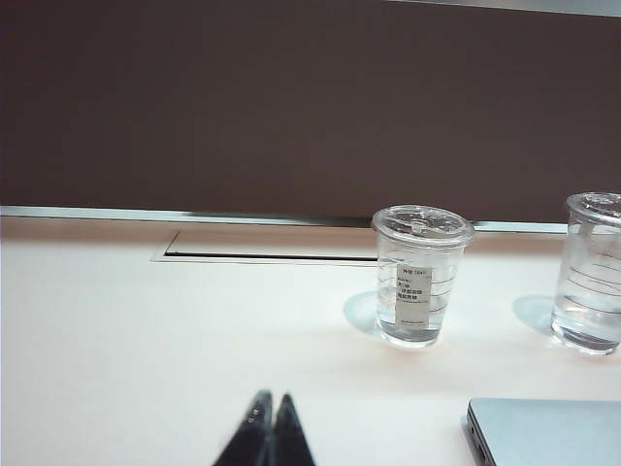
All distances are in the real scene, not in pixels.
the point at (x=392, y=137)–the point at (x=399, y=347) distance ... 35.9 cm.
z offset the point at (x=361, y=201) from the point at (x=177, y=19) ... 12.6 cm.
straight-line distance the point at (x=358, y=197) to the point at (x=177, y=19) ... 36.8 cm.
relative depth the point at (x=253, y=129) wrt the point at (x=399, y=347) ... 22.6 cm.
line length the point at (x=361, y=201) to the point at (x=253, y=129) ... 20.8 cm.
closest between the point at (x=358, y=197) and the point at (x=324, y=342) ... The point at (x=324, y=342).
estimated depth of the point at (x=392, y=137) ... 68.5 cm.
